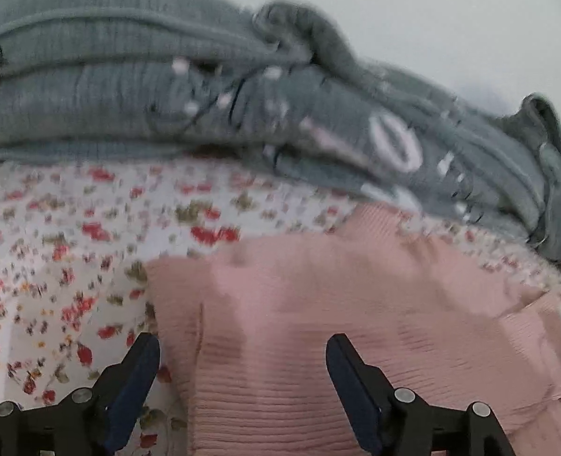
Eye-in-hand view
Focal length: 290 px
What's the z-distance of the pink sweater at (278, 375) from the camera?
10.2cm
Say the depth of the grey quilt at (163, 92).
25.8cm
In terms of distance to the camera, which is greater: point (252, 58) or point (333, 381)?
Point (252, 58)
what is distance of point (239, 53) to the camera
28.6cm
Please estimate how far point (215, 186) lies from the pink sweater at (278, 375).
22.5cm
